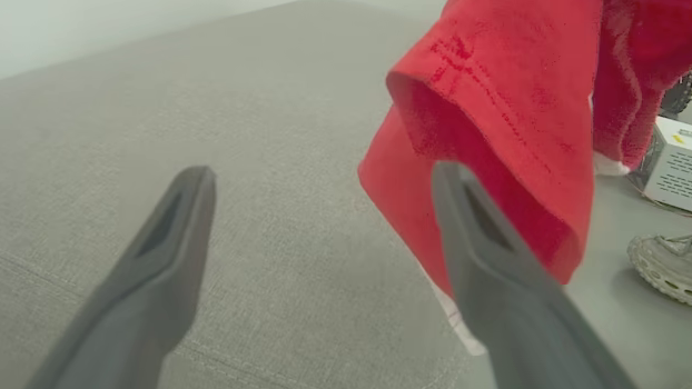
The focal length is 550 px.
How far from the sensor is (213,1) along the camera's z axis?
1090 mm

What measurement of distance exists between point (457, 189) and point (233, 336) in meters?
0.255

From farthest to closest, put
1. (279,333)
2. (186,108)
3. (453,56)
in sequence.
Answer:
1. (186,108)
2. (279,333)
3. (453,56)

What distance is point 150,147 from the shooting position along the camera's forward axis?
439 mm

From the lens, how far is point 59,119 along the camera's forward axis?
45.9 cm

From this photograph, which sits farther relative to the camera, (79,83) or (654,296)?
(654,296)

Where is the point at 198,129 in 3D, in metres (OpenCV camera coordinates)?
(-0.127, -0.057, 0.471)

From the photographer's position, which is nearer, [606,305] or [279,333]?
[279,333]

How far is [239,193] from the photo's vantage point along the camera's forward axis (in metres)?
0.405

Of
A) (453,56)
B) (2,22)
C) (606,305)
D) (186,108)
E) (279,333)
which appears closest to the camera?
(453,56)

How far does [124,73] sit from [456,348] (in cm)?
43.3

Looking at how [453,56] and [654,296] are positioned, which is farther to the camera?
[654,296]

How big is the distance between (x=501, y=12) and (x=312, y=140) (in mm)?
319

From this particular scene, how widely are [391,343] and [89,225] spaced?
21.3 centimetres

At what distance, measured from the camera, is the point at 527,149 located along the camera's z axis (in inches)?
7.44

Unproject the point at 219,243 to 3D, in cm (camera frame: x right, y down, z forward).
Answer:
(-8.2, 3.2, 36.4)

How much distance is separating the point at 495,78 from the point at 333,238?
0.717ft

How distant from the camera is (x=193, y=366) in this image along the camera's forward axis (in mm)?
316

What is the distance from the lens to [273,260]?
362 mm

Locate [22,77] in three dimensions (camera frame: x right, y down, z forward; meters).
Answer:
(-0.345, -0.125, 0.561)

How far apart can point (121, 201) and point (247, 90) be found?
21.5cm

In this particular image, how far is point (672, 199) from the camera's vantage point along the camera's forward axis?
4.215 ft

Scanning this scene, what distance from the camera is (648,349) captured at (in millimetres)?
887
